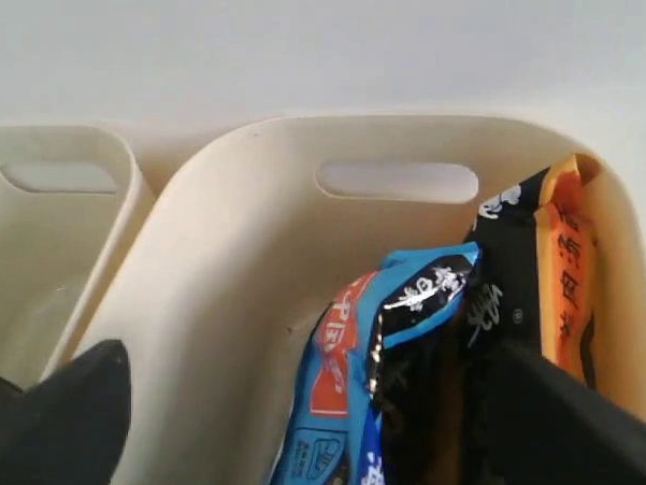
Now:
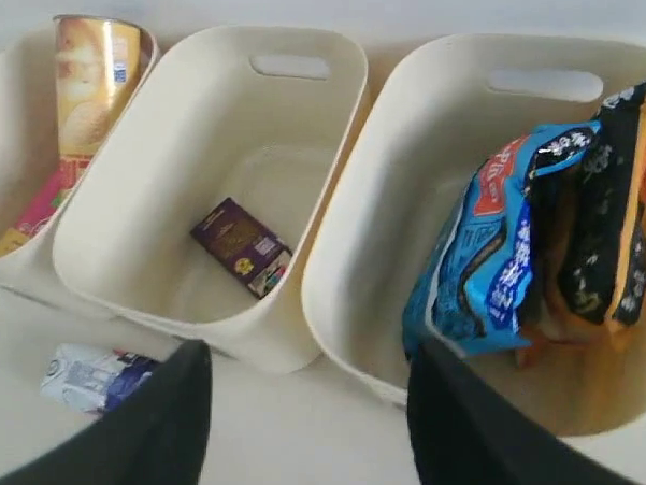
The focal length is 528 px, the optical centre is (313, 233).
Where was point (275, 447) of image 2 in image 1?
out of view
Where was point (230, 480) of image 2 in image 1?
out of view
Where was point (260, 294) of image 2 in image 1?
out of view
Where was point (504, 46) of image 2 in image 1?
[330, 135]
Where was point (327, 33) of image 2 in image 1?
[87, 131]
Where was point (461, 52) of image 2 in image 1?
[273, 146]
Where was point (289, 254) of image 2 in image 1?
hidden
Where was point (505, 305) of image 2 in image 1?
out of view
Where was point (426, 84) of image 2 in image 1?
[231, 195]
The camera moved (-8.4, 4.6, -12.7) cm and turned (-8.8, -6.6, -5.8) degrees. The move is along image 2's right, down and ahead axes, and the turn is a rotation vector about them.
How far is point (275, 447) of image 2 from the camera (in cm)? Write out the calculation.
In image 1: out of view, so can't triangulate
Depth ≈ 39.2 cm
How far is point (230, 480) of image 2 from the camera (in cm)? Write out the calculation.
In image 1: out of view, so can't triangulate
Depth ≈ 38.9 cm
